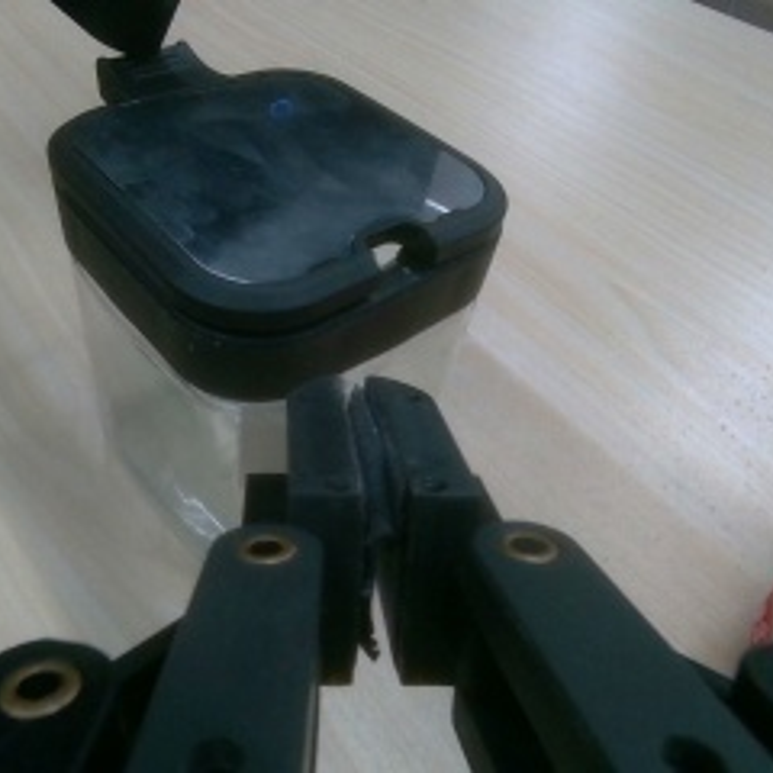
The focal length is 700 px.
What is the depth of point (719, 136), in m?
0.35
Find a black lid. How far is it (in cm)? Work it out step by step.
Position in the image: (239, 181)
Endpoints: (100, 283), (461, 155)
Span in the image = sqrt((461 - 100)**2 + (283 - 155)**2) = 383 px
Physical span ~ 7.4 cm
Distance from the camera = focal length * physical span / span in the image = 700 * 7.4 / 383 = 13.5 cm
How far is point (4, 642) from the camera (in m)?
0.16
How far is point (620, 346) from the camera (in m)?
0.24
